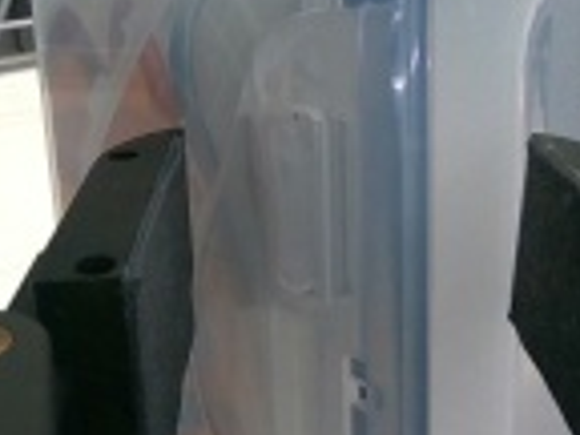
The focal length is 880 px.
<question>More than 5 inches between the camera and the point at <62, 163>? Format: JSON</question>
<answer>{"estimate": true}</answer>
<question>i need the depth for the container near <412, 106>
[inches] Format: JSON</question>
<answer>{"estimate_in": 4.0}</answer>
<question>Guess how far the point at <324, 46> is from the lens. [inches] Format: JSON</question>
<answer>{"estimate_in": 4.0}</answer>
